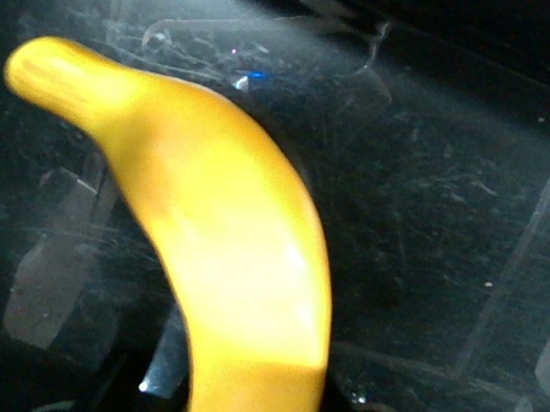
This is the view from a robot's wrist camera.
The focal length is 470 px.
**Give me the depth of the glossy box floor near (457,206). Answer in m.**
It's about 0.133m away.

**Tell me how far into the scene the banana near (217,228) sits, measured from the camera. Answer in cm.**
The camera is 10.3cm from the banana near (217,228).

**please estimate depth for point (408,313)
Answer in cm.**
Around 14.4cm.

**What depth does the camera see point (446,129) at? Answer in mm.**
The depth is 125mm.

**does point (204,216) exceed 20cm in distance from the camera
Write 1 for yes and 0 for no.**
0

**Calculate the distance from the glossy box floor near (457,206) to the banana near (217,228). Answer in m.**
About 0.070m.

